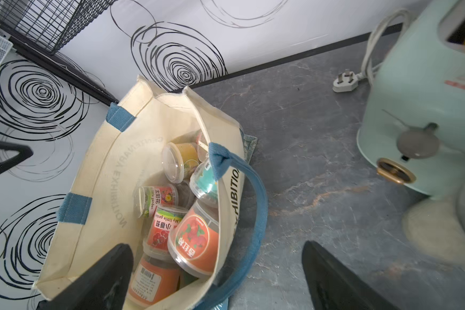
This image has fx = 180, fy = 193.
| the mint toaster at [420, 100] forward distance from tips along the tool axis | 86 millimeters |
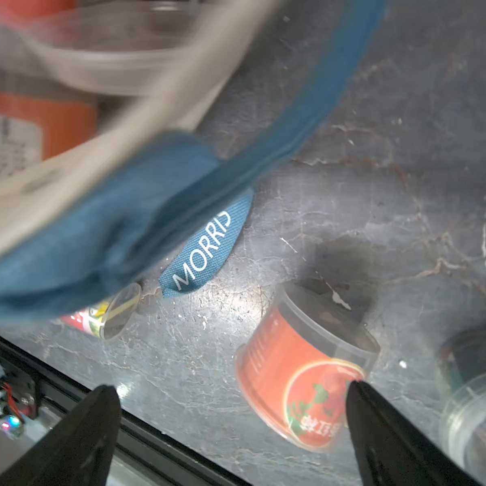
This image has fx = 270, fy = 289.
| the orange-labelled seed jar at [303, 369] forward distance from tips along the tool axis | 31 millimeters |
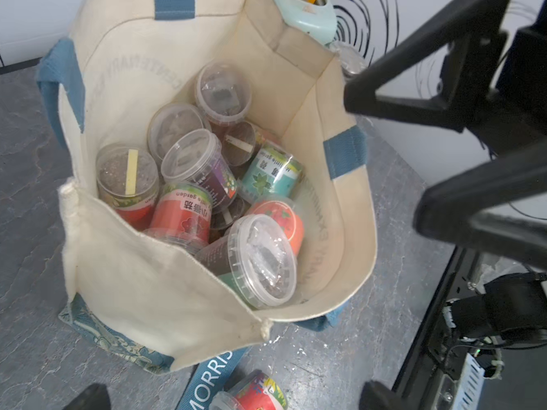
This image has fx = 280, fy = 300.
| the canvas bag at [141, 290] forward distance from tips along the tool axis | 78 millimeters |
